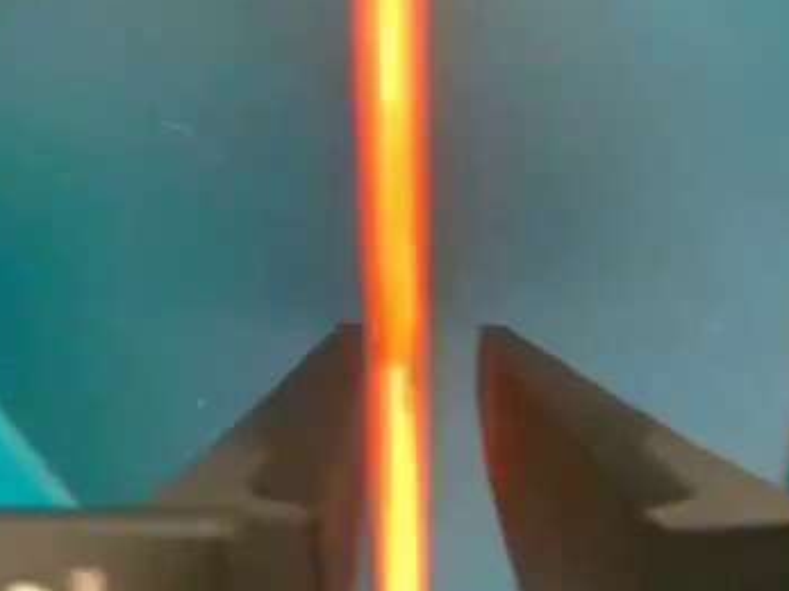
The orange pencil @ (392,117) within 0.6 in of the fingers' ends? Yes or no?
No.
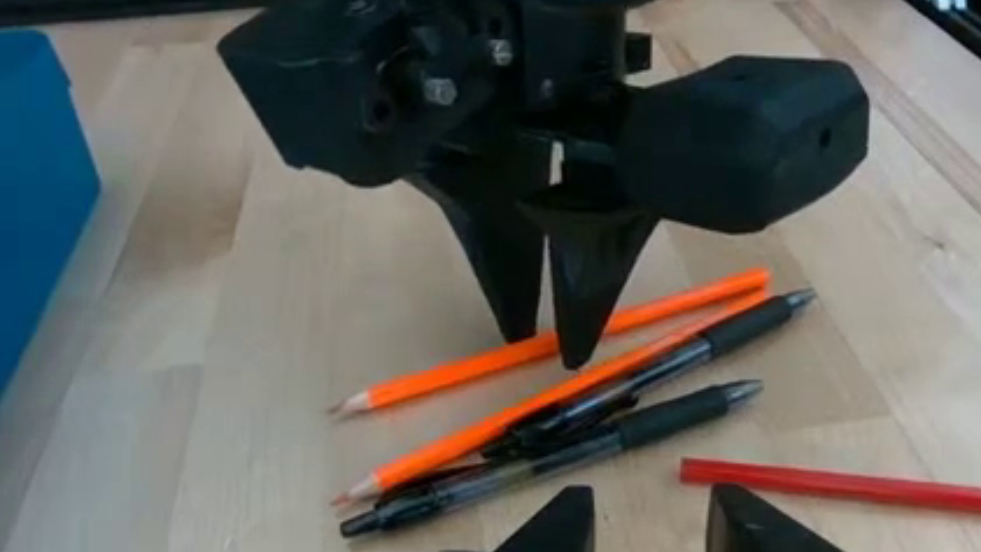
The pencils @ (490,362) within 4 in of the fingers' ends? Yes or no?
No.
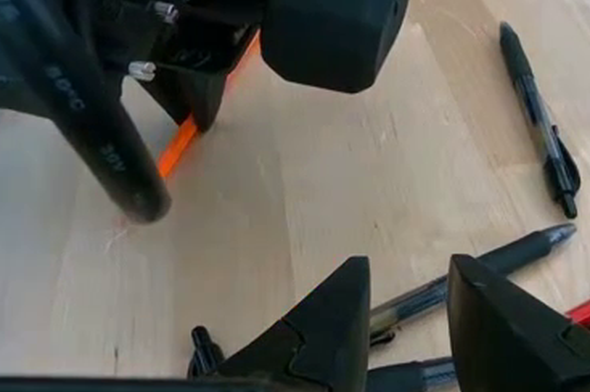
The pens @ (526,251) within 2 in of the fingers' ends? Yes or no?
No.
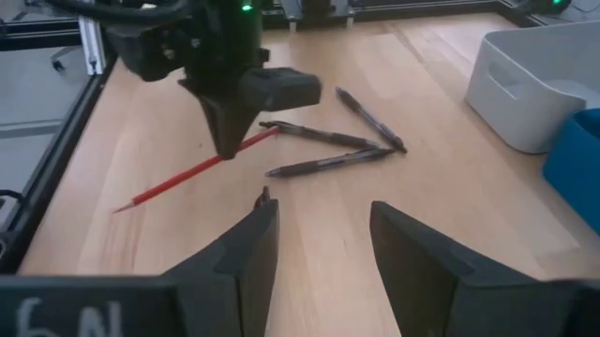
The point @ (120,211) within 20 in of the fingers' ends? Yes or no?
Yes.
